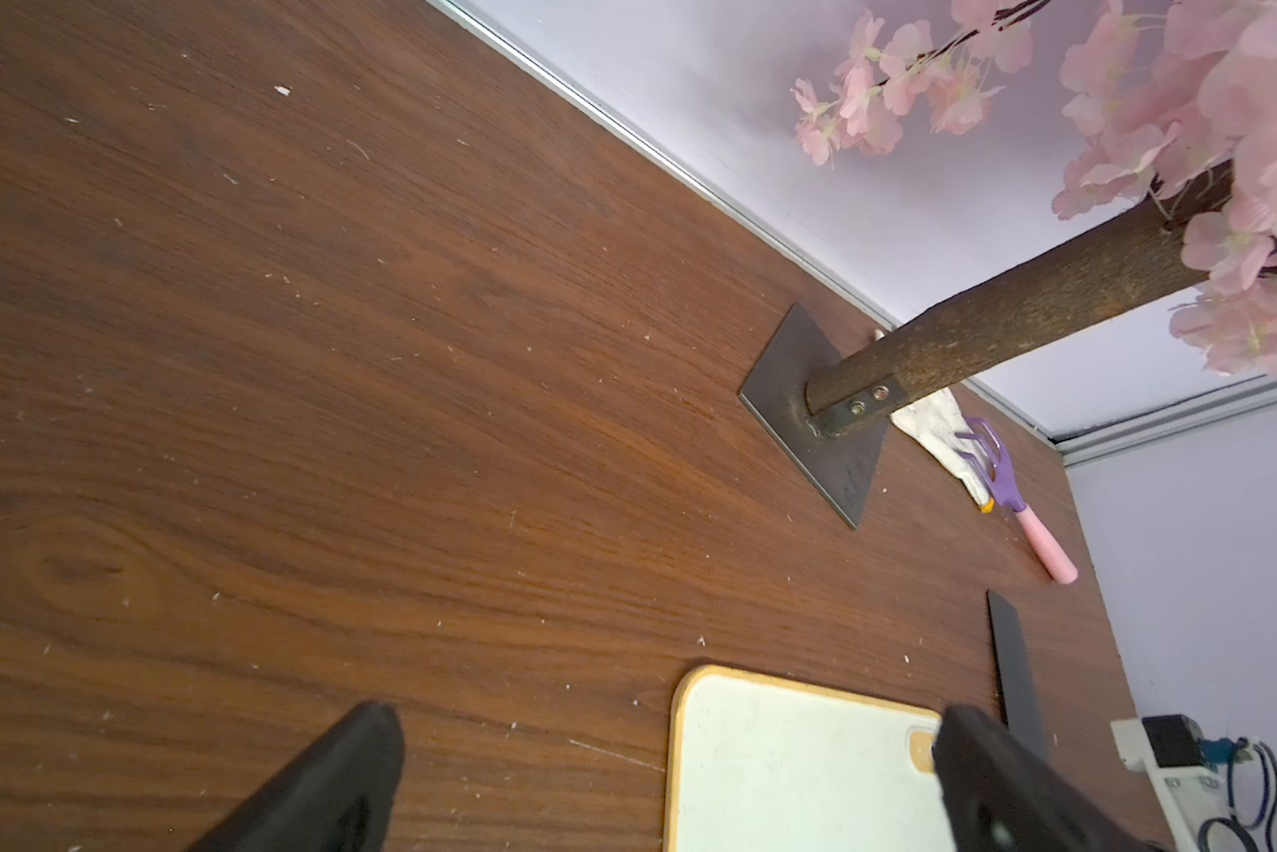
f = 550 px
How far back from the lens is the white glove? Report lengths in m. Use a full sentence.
The white glove lies at roughly 0.559 metres from the camera.
